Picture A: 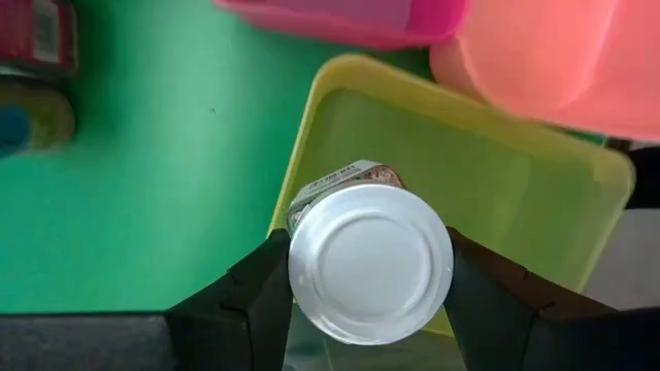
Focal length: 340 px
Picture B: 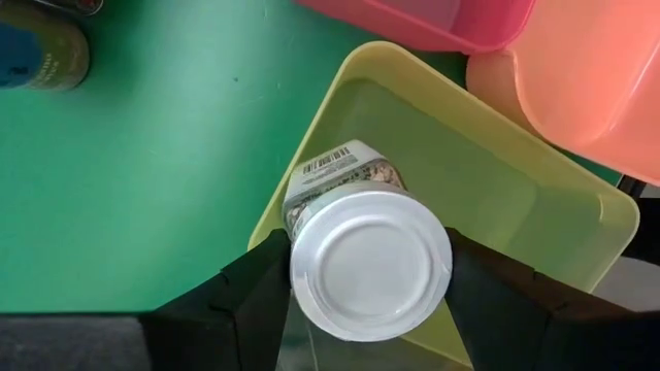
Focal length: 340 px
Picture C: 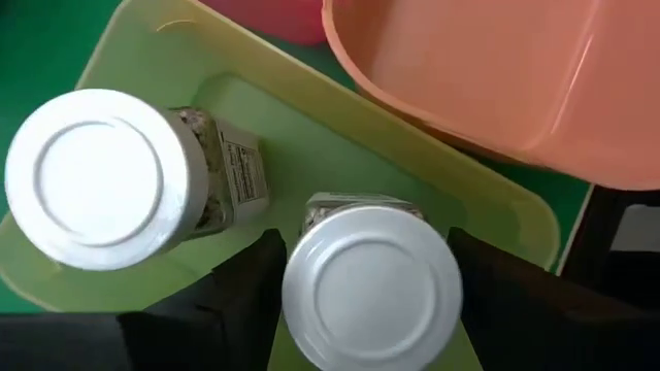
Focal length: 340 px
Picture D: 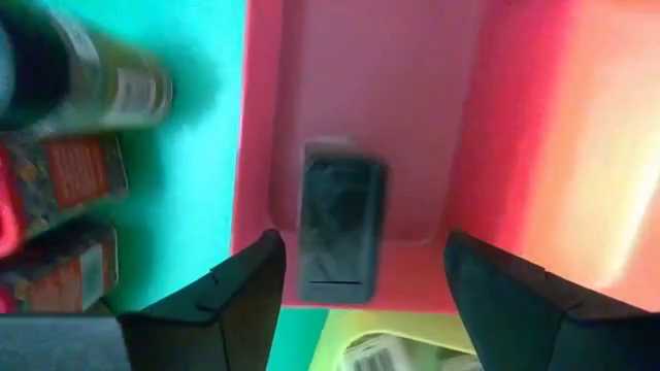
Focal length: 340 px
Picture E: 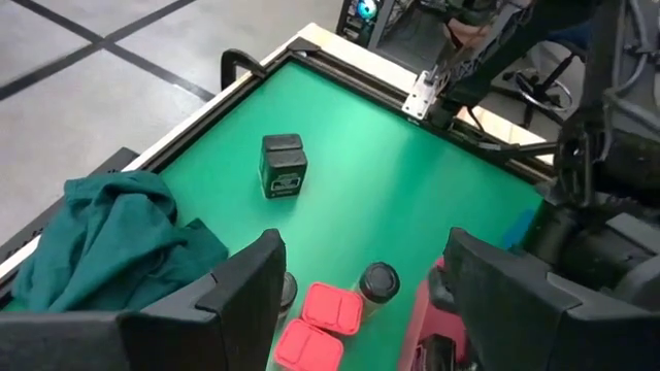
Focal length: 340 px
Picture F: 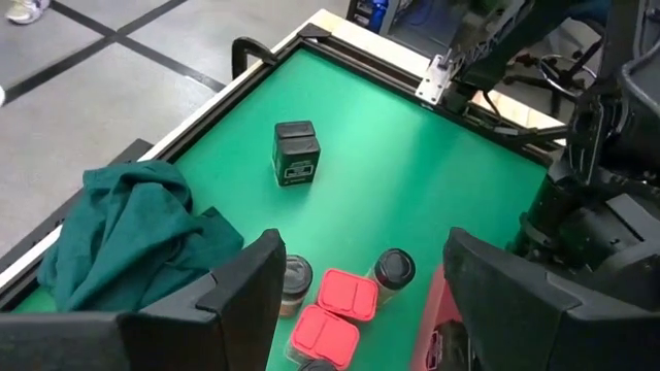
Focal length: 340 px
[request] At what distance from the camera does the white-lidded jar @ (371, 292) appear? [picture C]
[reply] The range from the camera to the white-lidded jar @ (371, 292) is 3.1 in.
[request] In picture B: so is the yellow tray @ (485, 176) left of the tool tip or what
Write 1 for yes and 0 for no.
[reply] 0
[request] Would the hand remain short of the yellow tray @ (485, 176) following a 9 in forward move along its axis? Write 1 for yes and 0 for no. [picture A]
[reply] 0
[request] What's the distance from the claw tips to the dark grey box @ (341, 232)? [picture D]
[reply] The distance separating the dark grey box @ (341, 232) from the fingertips is 0.7 in.
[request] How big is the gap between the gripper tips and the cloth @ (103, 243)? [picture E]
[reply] Straight-line range from the fingertips to the cloth @ (103, 243): 14.7 in.
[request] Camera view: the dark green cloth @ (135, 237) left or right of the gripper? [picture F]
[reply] To line up with the dark green cloth @ (135, 237), the gripper must shift left.
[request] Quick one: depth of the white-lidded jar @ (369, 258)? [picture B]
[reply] The picture puts the white-lidded jar @ (369, 258) at a depth of 3.6 in.
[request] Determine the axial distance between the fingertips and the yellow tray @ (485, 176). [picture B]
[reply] In the gripper's forward direction, the gap from the tips to the yellow tray @ (485, 176) measures 5.2 in.
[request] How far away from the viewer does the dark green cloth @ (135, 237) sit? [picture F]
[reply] The distance from the camera to the dark green cloth @ (135, 237) is 14.7 in.
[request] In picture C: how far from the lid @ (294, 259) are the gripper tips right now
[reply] The separation between the fingertips and the lid @ (294, 259) measures 1.4 in.
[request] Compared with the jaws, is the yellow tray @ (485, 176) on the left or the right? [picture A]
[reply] Relative to the gripper, the yellow tray @ (485, 176) is on the right.
